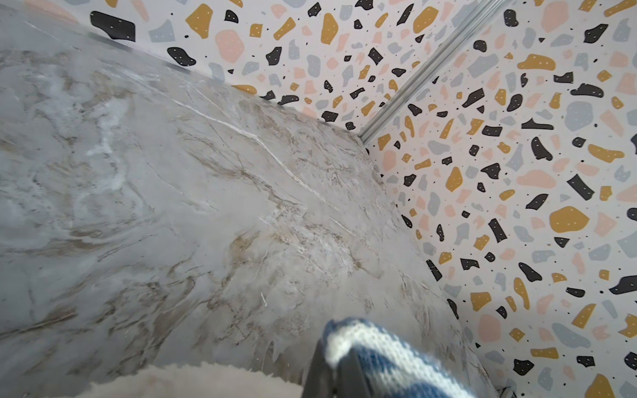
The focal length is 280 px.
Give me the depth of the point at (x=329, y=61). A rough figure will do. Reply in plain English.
66 cm from the camera.
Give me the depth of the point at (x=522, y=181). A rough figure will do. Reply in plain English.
65 cm from the camera.
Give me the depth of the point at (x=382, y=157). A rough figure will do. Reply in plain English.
89 cm from the camera.
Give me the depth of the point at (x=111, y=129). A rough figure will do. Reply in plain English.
36 cm from the camera.
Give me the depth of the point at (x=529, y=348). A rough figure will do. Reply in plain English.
62 cm from the camera.
